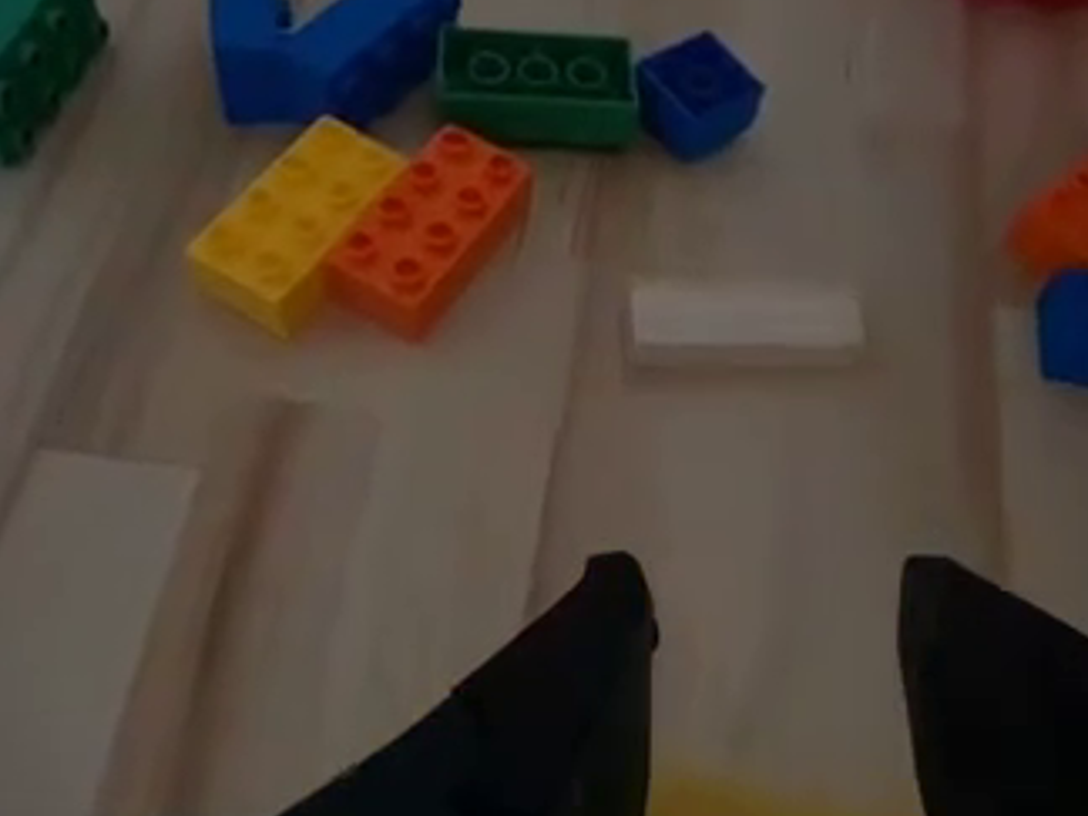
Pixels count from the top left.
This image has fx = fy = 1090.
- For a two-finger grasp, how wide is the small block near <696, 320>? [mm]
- Looks like 26 mm.
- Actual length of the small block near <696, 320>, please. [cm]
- Around 7.2 cm, longest side.
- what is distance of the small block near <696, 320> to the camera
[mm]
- 329 mm, roughly.
